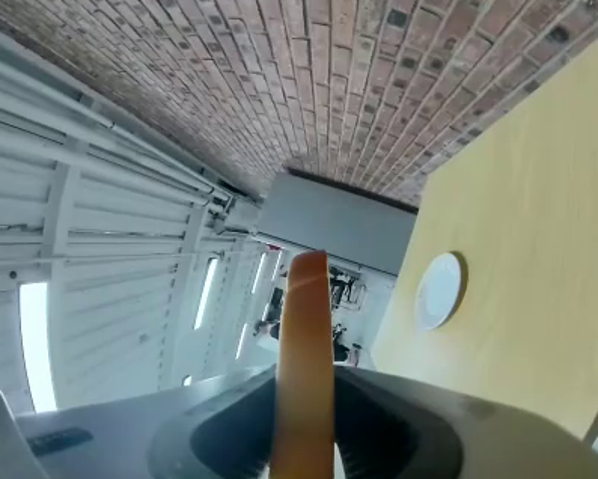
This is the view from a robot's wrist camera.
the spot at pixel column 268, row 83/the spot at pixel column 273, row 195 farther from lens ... The spot at pixel column 273, row 195
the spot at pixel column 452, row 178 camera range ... 50 cm
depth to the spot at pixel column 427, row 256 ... 52 cm
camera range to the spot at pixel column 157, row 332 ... 311 cm
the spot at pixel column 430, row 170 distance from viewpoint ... 104 cm
